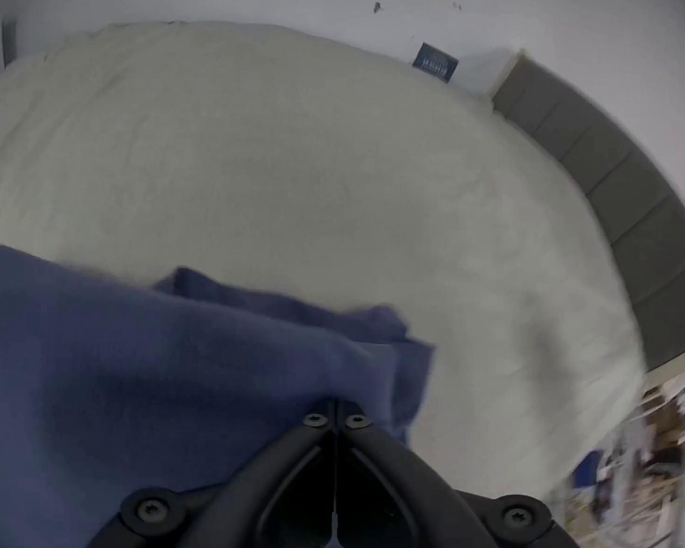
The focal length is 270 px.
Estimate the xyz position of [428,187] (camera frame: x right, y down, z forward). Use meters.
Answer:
(0.090, -0.091, 0.261)

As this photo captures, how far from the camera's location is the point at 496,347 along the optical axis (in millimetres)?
189

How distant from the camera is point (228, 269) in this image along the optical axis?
140mm

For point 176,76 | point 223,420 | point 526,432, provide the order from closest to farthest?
point 223,420 → point 526,432 → point 176,76

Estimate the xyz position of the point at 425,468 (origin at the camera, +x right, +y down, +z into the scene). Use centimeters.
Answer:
(2.3, 5.3, 5.8)

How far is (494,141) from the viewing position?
1.594 feet

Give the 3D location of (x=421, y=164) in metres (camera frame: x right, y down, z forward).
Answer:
(0.091, -0.125, 0.281)

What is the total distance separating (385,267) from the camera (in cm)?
18.4

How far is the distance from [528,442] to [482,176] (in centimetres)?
33.5

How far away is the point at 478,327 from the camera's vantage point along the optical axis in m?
0.192

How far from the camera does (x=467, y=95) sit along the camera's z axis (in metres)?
0.783

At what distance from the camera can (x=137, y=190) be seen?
13.9cm

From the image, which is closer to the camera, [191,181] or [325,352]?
[325,352]

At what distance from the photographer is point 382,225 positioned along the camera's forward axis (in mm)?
205

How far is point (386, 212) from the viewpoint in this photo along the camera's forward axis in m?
0.214

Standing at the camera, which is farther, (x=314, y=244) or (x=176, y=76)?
(x=176, y=76)

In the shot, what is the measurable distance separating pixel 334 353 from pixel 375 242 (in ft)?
0.326

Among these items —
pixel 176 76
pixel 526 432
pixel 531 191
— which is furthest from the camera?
pixel 531 191

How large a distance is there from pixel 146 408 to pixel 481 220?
1.084 ft

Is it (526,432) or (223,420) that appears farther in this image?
(526,432)

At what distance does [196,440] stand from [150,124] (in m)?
0.245

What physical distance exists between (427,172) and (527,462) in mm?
301

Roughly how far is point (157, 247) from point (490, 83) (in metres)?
1.339
